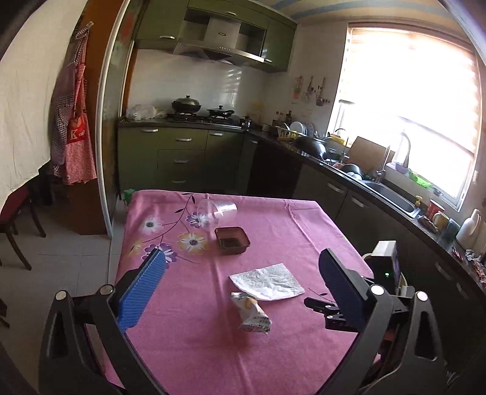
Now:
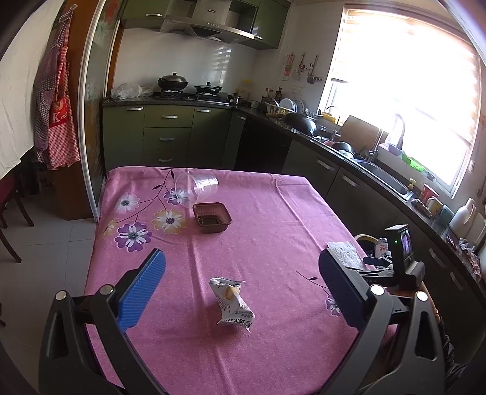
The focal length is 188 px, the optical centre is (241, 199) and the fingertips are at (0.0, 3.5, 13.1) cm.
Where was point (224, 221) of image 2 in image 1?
[243, 244]
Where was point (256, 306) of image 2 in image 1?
[272, 318]
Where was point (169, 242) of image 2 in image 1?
[193, 262]
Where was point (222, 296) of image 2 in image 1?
[242, 307]
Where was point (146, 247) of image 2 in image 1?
[172, 266]
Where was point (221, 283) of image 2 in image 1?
[241, 296]
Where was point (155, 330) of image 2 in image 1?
[182, 339]
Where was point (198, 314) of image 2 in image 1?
[222, 325]
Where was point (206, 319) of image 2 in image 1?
[229, 329]
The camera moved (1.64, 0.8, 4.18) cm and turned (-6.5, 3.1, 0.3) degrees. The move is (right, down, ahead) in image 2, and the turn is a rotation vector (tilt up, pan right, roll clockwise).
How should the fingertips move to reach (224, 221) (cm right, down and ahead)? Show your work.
Match in image 1: (243, 244)
Lens distortion: small
With the camera's turn undone = (243, 244) rotated by (6.5, -3.1, -0.3) degrees = (233, 222)
Disparity in x = 233 - 224 = 9 px, too small to triangulate
Depth ≈ 37.8 cm
Right of the camera = (x - centre x) * depth / focal length = (224 - 241) * 37.8 / 188 = -3.4 cm
Down from the camera = (y - centre y) * depth / focal length = (221 - 199) * 37.8 / 188 = 4.4 cm
Offset = (right, down, depth) - fingertips = (-3.4, 4.4, 37.8) - (0.0, 3.5, 13.1) = (-3.4, 0.9, 24.7) cm
Between the fingers? no
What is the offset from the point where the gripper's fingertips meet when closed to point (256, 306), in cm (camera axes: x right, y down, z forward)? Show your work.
Match in image 1: (272, 318)
Lens distortion: too large to triangulate
Depth ≈ 24.8 cm
Right of the camera ≈ 2.2 cm
Down from the camera ≈ 16.1 cm
Offset = (right, down, depth) - fingertips = (2.2, 16.1, 24.8) - (0.0, 3.5, 13.1) = (2.2, 12.6, 11.7) cm
Between the fingers? no
